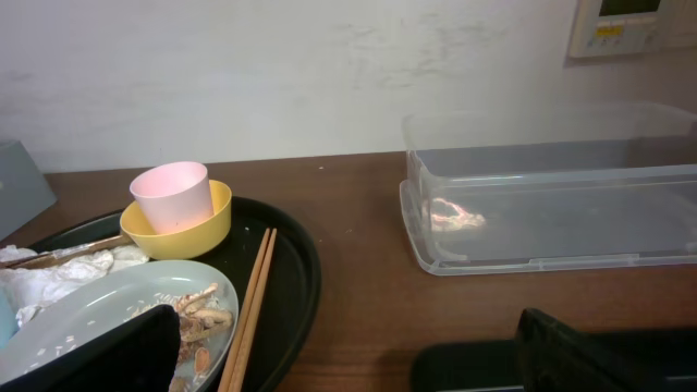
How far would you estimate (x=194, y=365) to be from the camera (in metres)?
0.266

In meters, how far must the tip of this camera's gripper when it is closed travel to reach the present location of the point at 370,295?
0.245

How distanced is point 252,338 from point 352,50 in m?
0.439

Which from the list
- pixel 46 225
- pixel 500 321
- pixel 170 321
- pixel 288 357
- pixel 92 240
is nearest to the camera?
pixel 170 321

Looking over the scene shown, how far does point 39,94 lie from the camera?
581mm

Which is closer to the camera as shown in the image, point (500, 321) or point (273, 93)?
point (500, 321)

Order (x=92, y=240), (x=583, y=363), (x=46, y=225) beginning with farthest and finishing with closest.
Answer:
(x=46, y=225) → (x=92, y=240) → (x=583, y=363)

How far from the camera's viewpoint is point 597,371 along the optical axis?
6.5 cm

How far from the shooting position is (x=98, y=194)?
0.561 m

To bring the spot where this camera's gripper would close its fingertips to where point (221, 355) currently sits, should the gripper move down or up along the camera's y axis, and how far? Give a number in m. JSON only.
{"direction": "down", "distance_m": 0.082}

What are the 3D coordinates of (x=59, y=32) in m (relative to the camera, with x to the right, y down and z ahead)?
(-0.437, -0.249, 0.535)

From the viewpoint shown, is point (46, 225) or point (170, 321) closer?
point (170, 321)

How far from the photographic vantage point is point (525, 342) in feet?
0.294

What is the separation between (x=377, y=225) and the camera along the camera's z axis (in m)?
0.431

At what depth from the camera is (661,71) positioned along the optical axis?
553 mm

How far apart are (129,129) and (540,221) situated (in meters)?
0.641

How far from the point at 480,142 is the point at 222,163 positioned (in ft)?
1.505

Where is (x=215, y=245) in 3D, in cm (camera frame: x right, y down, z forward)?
(-14.3, 5.6, 38.8)

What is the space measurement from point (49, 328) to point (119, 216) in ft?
0.573

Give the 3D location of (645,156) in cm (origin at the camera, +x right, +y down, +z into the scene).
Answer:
(39.4, -5.0, 45.9)

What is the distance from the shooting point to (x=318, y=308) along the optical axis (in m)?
0.322

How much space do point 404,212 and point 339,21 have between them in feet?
1.001

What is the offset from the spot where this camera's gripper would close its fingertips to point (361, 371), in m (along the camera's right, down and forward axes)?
(0.012, 0.098, 0.169)

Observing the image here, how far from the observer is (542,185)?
0.291 meters

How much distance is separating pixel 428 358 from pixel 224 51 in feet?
1.680

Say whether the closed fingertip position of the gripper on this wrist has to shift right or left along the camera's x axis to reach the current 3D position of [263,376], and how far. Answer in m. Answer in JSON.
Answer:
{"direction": "left", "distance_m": 0.061}

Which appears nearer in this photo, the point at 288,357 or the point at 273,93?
the point at 288,357
